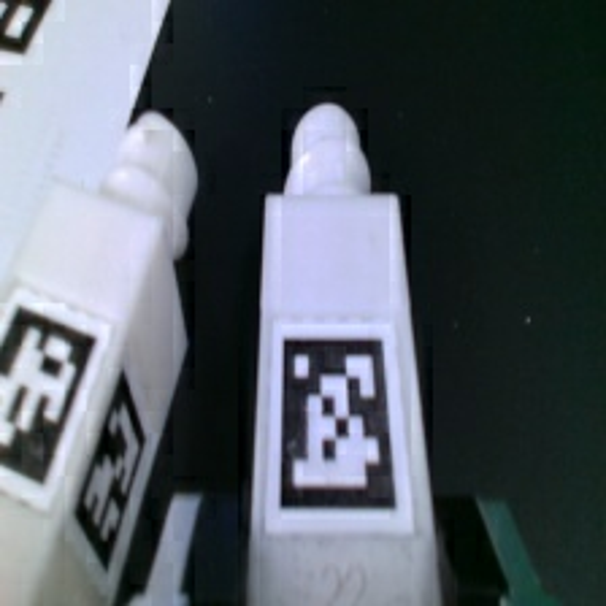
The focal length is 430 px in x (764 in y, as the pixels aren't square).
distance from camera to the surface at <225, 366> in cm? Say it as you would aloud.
Twelve centimetres
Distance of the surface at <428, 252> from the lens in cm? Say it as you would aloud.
Thirteen centimetres
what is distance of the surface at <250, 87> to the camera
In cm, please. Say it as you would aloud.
Sixteen centimetres
